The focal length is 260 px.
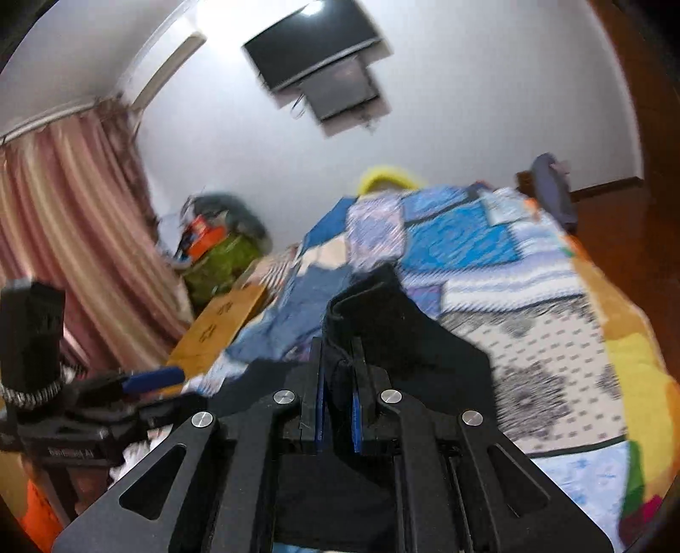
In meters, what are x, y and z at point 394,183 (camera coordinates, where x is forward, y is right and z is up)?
(1.461, 0.364, 0.594)

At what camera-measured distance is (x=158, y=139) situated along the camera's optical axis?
1.565 m

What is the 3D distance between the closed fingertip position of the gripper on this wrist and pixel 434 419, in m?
0.066

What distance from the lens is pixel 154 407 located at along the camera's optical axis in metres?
0.121

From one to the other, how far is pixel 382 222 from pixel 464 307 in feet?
1.433

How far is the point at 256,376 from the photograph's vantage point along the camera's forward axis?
34.4cm

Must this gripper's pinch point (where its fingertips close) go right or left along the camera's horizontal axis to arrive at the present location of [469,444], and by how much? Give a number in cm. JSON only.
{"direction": "right", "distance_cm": 3.7}

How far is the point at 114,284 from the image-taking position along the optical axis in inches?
49.86

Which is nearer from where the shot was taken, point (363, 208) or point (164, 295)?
point (363, 208)

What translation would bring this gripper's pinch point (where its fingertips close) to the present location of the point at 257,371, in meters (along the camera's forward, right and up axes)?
(0.223, -0.110, -0.091)

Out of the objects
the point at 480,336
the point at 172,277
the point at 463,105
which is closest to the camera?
the point at 480,336

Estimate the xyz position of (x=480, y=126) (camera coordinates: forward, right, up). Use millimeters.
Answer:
(1123, 840, 889)

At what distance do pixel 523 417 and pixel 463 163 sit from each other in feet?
4.905

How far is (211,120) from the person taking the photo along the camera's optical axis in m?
1.433

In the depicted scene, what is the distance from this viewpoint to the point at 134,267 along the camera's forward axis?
1.419m

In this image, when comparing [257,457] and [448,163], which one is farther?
[448,163]

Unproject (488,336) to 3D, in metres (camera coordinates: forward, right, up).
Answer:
(0.292, 0.201, -0.069)

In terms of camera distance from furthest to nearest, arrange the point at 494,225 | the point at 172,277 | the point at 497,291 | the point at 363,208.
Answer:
1. the point at 172,277
2. the point at 363,208
3. the point at 494,225
4. the point at 497,291

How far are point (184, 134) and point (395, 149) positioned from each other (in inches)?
60.43

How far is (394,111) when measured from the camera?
121.2 centimetres

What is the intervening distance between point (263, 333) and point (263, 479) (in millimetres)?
544

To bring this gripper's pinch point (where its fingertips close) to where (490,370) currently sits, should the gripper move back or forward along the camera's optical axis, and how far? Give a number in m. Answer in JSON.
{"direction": "forward", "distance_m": 0.113}

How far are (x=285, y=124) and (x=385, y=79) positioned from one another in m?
0.662

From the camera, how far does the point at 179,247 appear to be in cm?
167.7

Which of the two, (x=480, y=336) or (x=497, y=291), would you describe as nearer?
(x=480, y=336)

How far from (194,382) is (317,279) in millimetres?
420

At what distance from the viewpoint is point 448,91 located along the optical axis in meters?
1.060
